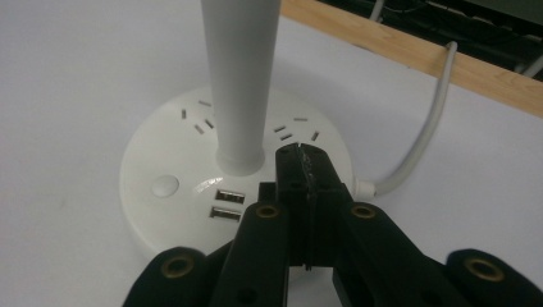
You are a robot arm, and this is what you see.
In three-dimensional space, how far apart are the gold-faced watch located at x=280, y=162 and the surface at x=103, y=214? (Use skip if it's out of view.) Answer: skip
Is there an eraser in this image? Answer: no
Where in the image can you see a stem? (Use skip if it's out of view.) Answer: x=240, y=82
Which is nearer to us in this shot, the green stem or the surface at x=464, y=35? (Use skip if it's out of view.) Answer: skip
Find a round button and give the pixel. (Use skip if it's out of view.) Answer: x=165, y=187
